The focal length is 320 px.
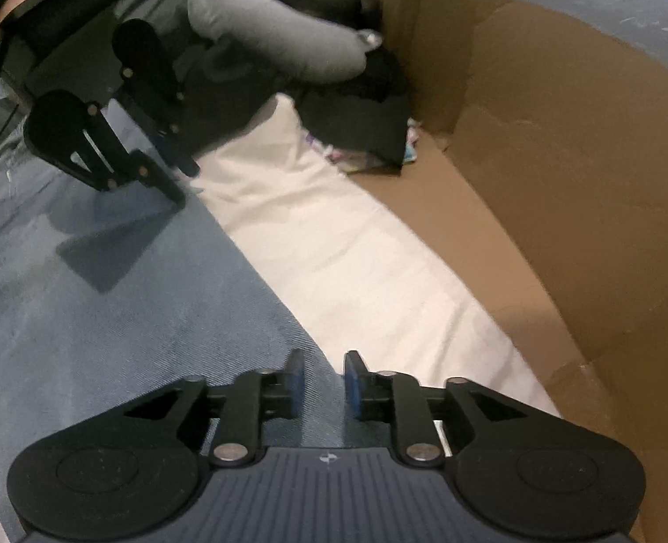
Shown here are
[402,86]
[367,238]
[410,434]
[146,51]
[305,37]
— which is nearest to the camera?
[410,434]

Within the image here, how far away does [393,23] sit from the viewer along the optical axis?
0.367 m

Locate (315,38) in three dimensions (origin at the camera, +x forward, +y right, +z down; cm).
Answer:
(30.9, -2.1, -27.3)

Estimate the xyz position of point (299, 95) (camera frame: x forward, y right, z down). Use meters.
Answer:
(0.326, -0.038, -0.198)

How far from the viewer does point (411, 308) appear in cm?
21.4

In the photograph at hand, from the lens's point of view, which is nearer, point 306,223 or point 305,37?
point 306,223

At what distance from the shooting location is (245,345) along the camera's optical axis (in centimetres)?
17.9

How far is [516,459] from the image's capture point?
0.049 meters

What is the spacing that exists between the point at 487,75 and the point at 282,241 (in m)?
0.275

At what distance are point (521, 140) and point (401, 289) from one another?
0.644ft

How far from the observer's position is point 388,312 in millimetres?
210

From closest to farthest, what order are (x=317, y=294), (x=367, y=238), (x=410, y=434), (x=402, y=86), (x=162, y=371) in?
(x=410, y=434)
(x=162, y=371)
(x=317, y=294)
(x=367, y=238)
(x=402, y=86)

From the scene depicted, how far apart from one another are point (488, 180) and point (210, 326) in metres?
0.313

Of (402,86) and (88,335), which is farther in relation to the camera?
(402,86)

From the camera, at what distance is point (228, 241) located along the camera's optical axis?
8.67 inches

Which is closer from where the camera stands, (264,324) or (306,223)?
(264,324)

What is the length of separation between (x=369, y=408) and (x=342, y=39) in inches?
16.35

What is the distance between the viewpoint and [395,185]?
0.346m

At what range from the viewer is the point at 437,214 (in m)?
0.320

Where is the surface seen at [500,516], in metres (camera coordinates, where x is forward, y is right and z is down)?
(0.036, 0.027, 0.039)

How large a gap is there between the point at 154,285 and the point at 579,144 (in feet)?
1.121

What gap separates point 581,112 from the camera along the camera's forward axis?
0.584ft

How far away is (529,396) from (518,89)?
267 millimetres
